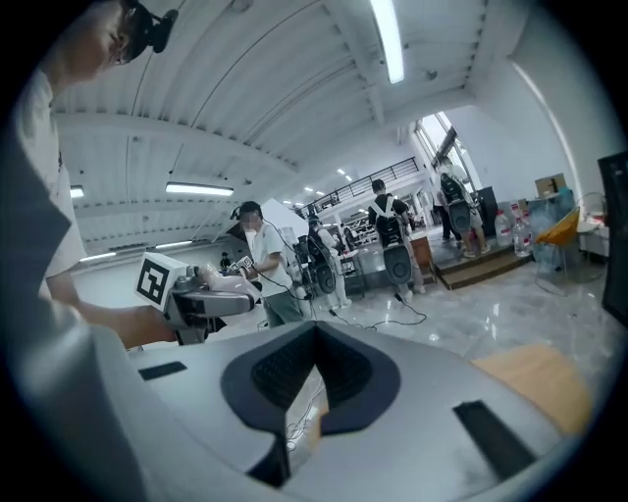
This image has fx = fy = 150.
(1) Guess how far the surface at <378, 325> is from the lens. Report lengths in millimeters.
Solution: approximately 1580 millimeters
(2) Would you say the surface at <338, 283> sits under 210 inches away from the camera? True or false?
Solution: true
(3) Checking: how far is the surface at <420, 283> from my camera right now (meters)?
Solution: approximately 1.859 meters
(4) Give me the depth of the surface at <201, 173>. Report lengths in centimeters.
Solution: approximately 209.7 centimeters
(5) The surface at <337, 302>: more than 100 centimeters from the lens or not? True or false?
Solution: true
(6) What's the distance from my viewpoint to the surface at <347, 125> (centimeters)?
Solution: approximately 222.4 centimeters
